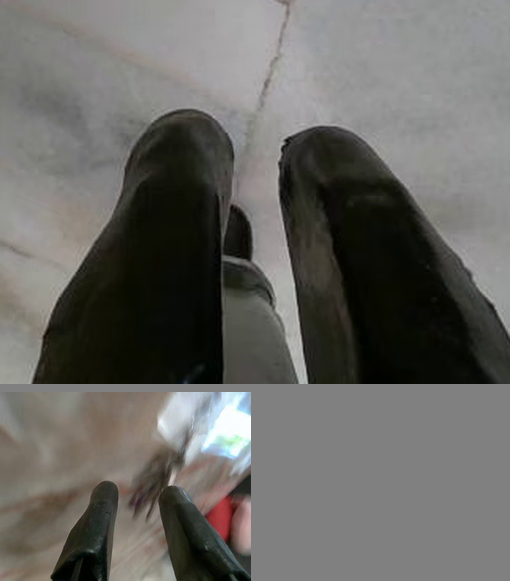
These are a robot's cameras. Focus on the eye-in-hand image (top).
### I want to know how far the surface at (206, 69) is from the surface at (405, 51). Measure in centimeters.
20.4

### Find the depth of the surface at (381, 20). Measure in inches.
25.4

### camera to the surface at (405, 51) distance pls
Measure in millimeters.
649

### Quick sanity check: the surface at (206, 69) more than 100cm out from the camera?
no

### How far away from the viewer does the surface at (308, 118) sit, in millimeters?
651

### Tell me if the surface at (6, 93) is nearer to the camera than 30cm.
no

